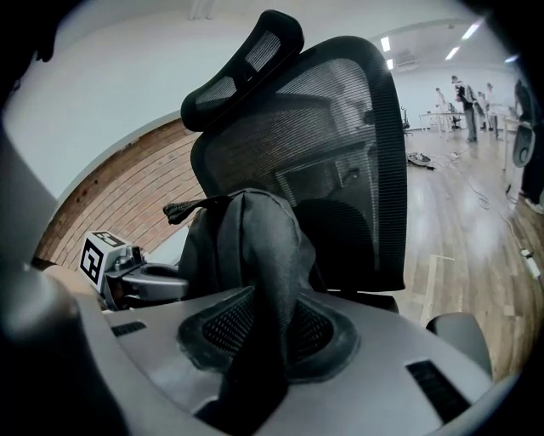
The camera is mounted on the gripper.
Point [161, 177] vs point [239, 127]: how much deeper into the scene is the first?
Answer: 15.7 in
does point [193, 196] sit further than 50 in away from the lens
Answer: no
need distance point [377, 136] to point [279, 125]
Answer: 6.9 in
